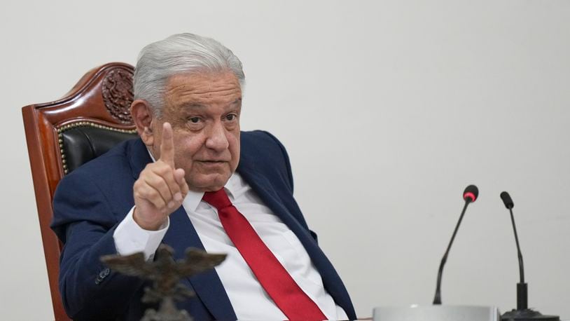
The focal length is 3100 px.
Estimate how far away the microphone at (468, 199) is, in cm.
474.0
